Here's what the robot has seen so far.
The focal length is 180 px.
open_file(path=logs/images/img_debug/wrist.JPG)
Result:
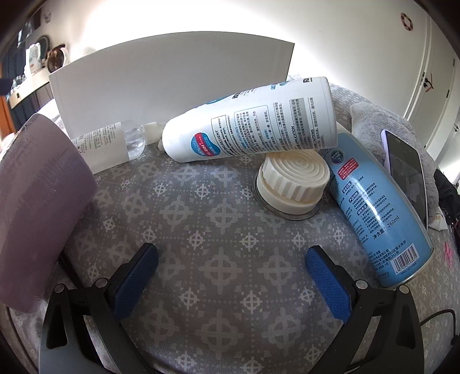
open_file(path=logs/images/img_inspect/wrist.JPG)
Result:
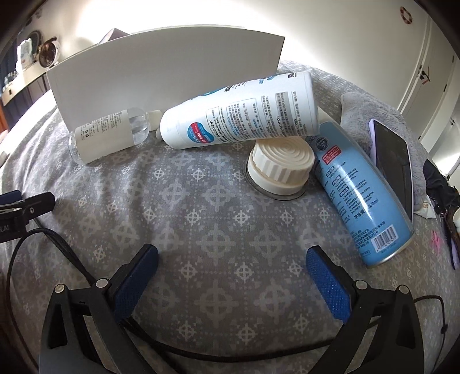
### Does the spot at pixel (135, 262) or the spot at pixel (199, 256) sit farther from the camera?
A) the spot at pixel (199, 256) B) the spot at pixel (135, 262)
A

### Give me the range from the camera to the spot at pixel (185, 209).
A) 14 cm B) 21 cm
A

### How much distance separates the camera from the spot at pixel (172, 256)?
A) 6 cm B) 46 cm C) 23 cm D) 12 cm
D

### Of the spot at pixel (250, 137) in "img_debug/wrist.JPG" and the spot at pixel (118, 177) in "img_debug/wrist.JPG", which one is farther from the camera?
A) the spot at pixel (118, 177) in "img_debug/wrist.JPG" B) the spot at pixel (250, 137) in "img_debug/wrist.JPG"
A

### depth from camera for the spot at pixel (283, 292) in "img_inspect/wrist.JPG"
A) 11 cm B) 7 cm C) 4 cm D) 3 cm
A

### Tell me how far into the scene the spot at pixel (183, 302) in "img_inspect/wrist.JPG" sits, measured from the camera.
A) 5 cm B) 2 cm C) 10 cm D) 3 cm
C

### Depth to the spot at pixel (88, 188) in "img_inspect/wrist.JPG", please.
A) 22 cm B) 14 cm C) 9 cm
B

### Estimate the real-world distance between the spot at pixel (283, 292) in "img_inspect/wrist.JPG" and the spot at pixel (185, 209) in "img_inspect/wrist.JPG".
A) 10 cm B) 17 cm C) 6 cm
A

